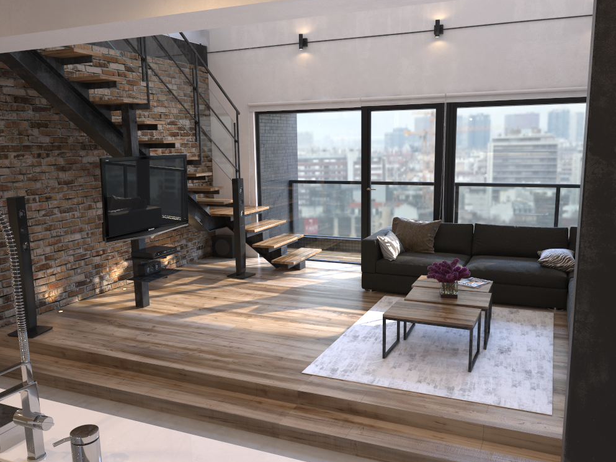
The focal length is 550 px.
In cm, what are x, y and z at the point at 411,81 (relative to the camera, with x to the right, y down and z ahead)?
(124, -179, 663)

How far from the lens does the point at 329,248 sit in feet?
24.5

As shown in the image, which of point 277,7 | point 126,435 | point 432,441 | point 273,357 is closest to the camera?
point 126,435

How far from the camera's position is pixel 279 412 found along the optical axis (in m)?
3.54

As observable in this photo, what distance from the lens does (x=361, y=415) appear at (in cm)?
347

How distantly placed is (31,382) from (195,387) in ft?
7.96

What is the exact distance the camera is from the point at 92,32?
2.97 meters

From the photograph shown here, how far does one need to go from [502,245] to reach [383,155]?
191 centimetres

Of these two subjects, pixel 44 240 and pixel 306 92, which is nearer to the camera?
pixel 44 240

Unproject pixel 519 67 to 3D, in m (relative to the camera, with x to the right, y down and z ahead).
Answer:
(2.34, -1.81, 6.13)

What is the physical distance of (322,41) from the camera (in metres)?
7.01

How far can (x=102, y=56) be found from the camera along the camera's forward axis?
5.96 metres

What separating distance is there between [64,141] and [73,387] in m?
2.62

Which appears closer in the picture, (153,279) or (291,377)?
(291,377)

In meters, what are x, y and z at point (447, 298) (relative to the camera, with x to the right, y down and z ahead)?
(1.13, 0.55, 4.44)

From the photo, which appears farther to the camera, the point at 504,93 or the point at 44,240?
the point at 504,93

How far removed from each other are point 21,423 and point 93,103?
413 cm

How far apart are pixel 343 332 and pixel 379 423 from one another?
4.59ft

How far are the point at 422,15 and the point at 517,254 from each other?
2969mm

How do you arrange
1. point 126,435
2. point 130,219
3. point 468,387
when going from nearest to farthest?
point 126,435 < point 468,387 < point 130,219

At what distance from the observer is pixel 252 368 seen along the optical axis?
3996 mm

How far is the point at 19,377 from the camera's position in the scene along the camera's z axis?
14.3ft

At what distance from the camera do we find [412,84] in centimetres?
663
